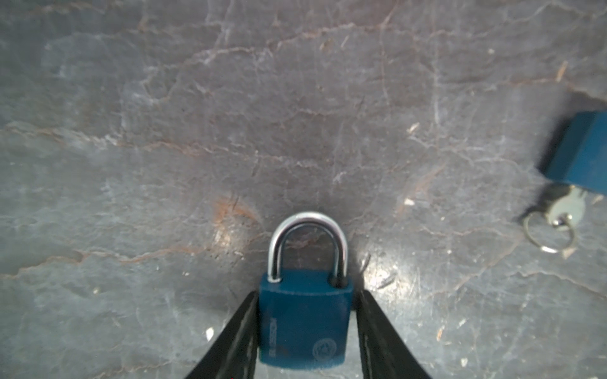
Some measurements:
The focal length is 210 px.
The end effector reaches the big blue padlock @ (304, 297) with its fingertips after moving 0.0 centimetres left, 1.4 centimetres up and 0.7 centimetres back.
